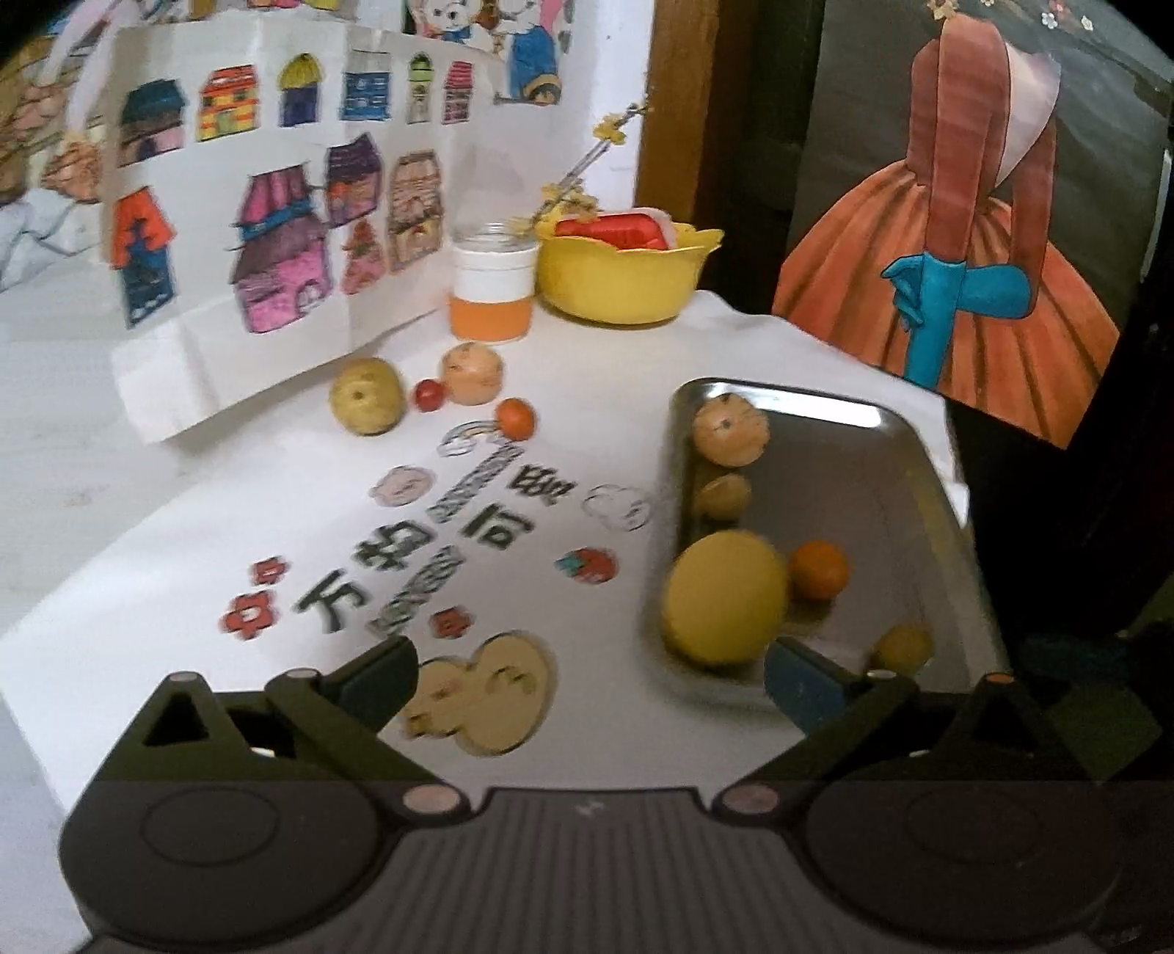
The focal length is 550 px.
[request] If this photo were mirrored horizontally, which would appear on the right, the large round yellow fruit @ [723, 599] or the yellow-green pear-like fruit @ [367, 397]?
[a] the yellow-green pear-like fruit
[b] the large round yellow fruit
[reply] [a] the yellow-green pear-like fruit
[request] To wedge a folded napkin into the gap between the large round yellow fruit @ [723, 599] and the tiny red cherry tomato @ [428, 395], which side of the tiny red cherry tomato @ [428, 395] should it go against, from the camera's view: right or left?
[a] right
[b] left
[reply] [a] right
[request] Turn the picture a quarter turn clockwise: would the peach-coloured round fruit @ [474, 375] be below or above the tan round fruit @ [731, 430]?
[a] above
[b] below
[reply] [a] above
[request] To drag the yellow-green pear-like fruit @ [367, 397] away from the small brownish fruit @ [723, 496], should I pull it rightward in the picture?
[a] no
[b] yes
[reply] [a] no
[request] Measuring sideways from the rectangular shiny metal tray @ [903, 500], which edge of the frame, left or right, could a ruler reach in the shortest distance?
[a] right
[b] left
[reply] [a] right
